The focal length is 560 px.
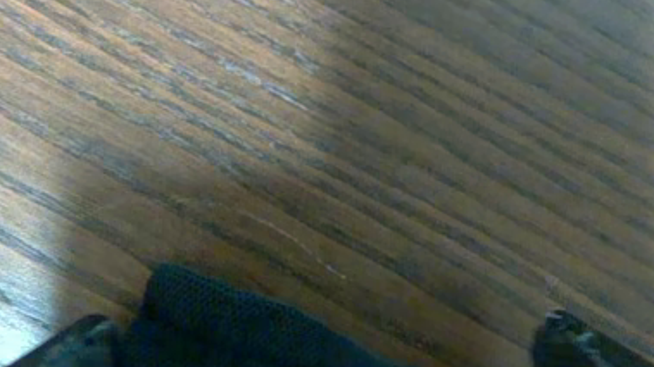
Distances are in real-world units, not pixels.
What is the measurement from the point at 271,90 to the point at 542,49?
5.7cm

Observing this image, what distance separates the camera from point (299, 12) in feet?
0.353

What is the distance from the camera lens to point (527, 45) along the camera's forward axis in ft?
0.372

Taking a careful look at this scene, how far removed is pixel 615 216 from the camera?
4.51 inches

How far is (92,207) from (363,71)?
2.22 inches

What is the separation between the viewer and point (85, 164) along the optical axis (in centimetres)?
10.1

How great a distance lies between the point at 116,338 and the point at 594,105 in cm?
10.4

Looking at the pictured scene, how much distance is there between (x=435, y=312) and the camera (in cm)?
10.9

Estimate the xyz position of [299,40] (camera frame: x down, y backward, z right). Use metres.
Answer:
(-0.028, -0.107, -0.005)

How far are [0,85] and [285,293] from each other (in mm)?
64

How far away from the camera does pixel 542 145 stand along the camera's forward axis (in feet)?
0.371

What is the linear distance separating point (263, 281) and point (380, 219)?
2.5cm

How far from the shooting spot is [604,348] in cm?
7.9

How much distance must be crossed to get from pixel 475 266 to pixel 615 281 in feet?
0.098

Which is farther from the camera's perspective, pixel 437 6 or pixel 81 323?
pixel 437 6

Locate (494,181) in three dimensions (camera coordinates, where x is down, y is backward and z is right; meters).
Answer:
(0.000, -0.111, 0.033)

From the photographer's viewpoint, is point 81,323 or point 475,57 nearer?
point 81,323

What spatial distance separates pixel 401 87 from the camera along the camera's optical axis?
0.110 metres

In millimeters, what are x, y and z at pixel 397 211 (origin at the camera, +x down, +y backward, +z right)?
(5, -109, 14)

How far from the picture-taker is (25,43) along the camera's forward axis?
0.330 feet
